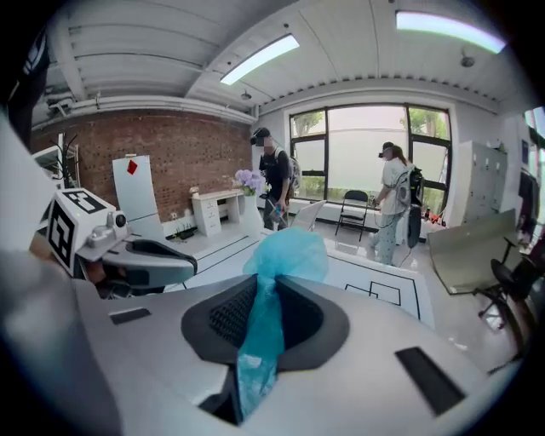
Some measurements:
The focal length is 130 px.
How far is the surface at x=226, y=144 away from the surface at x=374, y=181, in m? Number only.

3.471

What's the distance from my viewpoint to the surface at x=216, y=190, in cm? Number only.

296.4

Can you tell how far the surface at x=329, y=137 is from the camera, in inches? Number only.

98.5

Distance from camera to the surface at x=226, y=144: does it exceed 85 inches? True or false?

true

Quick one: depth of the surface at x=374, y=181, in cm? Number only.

219.9

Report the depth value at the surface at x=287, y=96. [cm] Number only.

235.9

